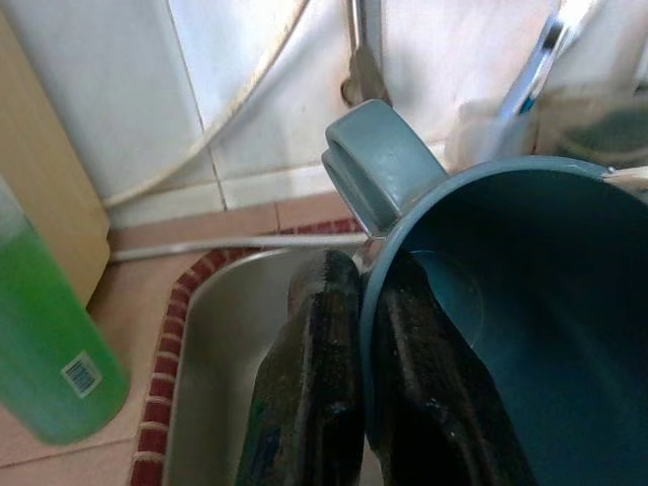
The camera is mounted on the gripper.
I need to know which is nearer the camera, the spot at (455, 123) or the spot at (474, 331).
The spot at (474, 331)
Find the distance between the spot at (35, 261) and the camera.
21 centimetres
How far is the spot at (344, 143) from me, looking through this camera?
10 centimetres
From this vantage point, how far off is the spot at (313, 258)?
10 centimetres
